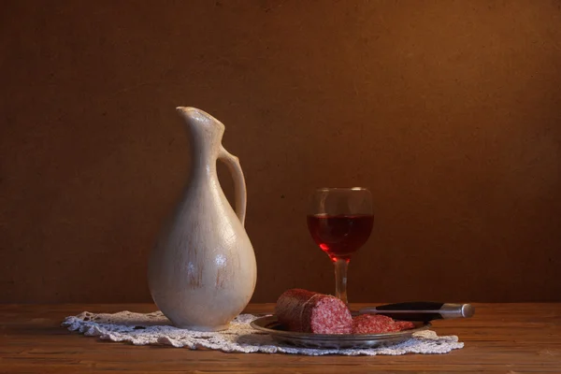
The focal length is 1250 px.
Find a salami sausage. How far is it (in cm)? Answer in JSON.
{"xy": [313, 312], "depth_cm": 132.5}
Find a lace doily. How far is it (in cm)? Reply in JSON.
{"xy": [233, 336], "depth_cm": 140.7}
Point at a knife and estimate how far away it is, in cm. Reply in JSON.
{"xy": [422, 310], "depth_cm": 138.5}
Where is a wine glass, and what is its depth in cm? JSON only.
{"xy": [340, 226], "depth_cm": 148.8}
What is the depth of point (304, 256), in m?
1.843
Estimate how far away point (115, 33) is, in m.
1.833
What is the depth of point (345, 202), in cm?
150.3
